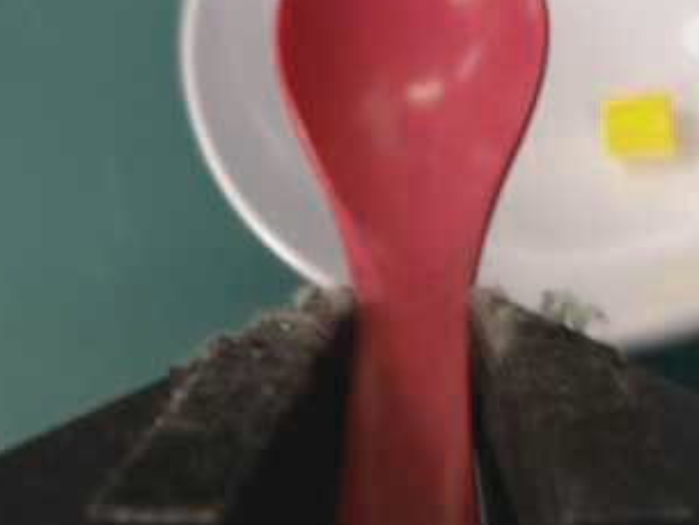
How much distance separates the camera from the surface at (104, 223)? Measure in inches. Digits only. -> 14.7
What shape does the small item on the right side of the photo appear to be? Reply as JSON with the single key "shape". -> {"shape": "square"}
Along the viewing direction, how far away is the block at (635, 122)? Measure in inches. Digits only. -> 13.2
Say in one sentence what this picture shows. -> A gripper with dark, worn jaws holds a red spoon over a round white dish with a small yellow block in it, on a green surface.
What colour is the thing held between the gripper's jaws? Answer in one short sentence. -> It is red.
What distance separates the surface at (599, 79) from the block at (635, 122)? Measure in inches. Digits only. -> 1.0
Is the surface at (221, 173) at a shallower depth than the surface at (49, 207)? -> Yes
